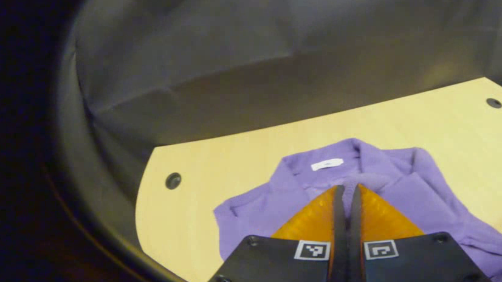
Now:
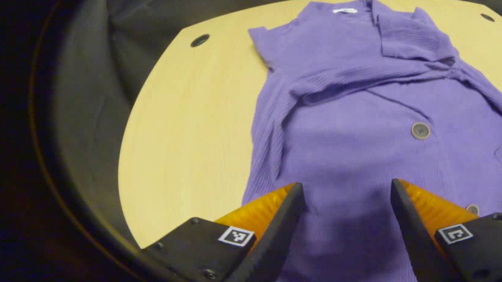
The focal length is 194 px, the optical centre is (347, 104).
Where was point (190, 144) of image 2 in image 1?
out of view
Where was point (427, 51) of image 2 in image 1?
hidden
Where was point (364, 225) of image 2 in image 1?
out of view
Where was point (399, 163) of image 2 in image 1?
out of view
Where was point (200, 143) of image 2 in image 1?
out of view
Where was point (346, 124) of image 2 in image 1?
out of view
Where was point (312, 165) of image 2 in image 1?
out of view
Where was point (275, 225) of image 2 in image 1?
on the gripper
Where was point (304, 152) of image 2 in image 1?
out of view
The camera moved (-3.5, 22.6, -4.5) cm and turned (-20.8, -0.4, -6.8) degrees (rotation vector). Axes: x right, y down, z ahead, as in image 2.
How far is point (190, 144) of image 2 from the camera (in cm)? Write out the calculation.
In image 1: out of view, so can't triangulate
Depth by eye ≈ 19.1 cm
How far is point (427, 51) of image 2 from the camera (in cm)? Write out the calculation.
In image 1: hidden, so can't triangulate
Depth by eye ≈ 27.1 cm
